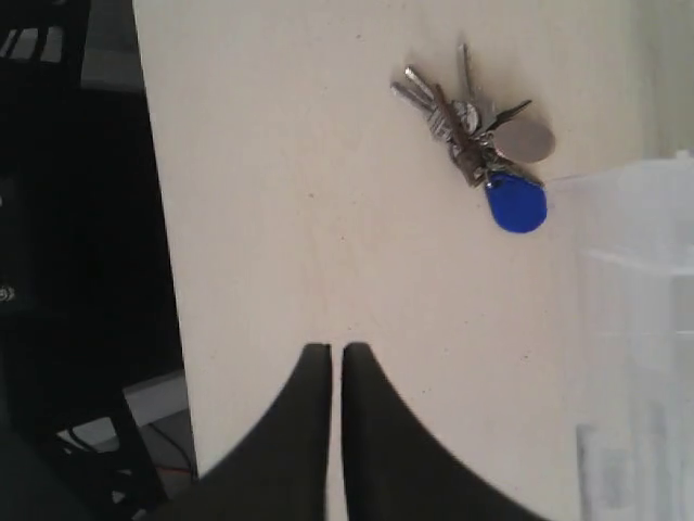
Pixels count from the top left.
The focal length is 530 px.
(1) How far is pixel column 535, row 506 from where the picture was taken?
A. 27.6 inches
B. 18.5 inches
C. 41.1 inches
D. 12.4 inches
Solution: D. 12.4 inches
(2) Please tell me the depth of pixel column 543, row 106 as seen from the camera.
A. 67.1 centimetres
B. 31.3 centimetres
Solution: B. 31.3 centimetres
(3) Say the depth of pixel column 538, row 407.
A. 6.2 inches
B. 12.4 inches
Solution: B. 12.4 inches
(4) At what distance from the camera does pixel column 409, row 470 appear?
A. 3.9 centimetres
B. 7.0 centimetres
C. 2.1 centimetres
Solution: B. 7.0 centimetres
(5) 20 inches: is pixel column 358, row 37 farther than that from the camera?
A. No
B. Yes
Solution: A. No
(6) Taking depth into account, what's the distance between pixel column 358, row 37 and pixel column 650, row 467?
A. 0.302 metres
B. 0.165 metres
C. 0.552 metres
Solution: A. 0.302 metres
